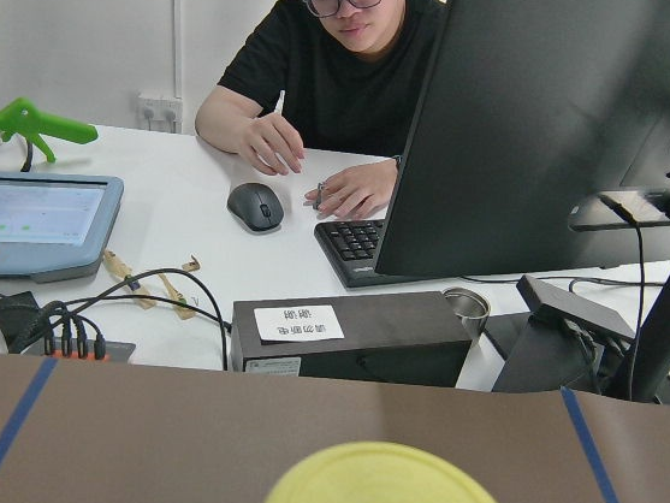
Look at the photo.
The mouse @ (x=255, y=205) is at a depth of eighty centimetres.
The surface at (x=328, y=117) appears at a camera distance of one hundred nine centimetres.
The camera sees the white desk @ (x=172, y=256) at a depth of seventy-one centimetres.
